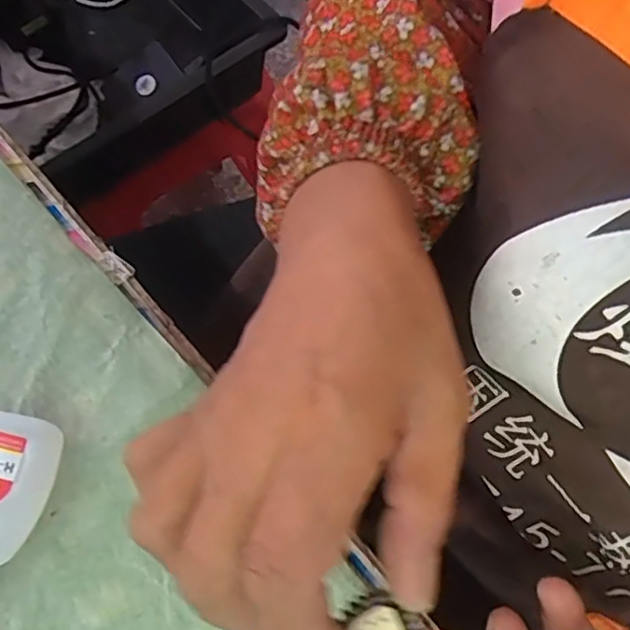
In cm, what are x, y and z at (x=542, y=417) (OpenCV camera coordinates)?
(9.6, 4.4, 27.1)

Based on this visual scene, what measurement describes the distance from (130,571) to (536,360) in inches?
7.48

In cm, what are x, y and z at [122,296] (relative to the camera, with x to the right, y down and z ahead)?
(-9.8, -0.9, 32.0)

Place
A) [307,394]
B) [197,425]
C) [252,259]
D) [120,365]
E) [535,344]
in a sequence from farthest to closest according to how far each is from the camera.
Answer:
[252,259]
[120,365]
[535,344]
[197,425]
[307,394]

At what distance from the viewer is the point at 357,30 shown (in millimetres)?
288

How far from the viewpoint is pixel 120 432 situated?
28.8cm

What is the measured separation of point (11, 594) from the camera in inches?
10.20

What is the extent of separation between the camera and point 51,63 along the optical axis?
68.2 centimetres

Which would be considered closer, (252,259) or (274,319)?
(274,319)

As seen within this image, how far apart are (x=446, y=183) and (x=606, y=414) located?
0.113m

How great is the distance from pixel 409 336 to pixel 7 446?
0.571 feet

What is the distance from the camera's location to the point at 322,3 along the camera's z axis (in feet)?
1.058

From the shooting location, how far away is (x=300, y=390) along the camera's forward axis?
177mm

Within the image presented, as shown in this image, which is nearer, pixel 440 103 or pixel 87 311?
pixel 440 103

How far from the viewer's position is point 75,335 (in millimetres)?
304

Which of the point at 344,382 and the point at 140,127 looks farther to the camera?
the point at 140,127

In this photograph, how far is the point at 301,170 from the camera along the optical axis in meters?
0.250

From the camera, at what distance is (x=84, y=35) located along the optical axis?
690 millimetres

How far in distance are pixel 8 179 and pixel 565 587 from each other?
0.325 metres

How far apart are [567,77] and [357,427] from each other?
0.129m

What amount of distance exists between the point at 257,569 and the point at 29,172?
0.273 metres

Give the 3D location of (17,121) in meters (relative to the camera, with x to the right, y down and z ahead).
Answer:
(-0.298, -0.193, 0.632)

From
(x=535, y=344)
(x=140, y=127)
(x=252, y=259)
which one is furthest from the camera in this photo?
(x=140, y=127)
